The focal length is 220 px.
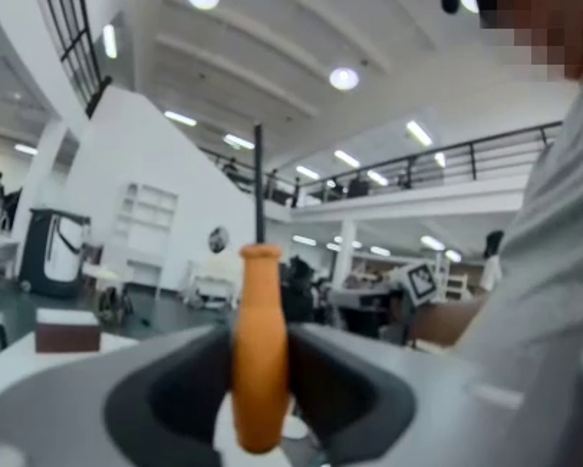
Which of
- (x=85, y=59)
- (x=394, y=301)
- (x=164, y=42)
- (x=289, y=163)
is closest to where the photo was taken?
(x=394, y=301)

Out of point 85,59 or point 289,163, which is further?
point 289,163

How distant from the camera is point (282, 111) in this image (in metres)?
6.505

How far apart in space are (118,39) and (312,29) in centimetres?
463.3

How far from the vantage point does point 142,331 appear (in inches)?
76.06

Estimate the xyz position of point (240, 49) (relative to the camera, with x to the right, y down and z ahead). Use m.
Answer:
(-1.159, -4.789, 4.406)

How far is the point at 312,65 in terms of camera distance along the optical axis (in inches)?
181.82

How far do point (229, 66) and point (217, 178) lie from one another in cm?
361.0

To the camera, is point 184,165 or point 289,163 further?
point 289,163

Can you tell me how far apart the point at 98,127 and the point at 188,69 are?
3.698 m

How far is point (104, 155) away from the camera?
109.89 inches

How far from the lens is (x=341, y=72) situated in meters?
3.610

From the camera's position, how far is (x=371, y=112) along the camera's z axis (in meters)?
5.009

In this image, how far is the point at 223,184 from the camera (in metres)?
4.104

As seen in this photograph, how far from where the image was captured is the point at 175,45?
4.011 meters

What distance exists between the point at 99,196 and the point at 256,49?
506.5cm

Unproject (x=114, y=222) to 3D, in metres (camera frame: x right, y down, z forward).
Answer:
(-2.987, -0.162, 2.921)

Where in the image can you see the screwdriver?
(257, 348)
